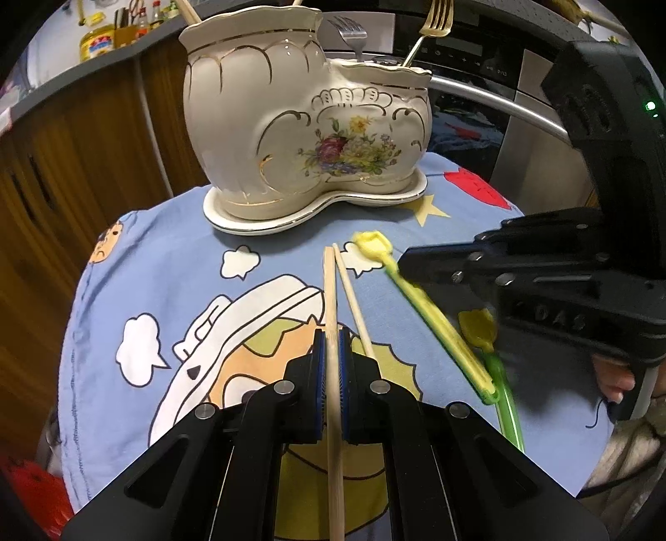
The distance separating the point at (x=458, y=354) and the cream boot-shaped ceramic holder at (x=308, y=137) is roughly 6 inches.
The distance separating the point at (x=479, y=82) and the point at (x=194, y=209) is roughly 16 inches.
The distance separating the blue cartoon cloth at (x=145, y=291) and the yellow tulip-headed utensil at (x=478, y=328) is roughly 8 inches.
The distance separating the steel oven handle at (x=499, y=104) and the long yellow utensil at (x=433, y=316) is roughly 12 inches.
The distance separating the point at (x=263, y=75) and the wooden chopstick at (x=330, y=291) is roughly 5 inches.
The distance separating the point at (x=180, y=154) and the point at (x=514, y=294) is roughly 31 inches.
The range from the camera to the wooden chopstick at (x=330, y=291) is 6 inches.
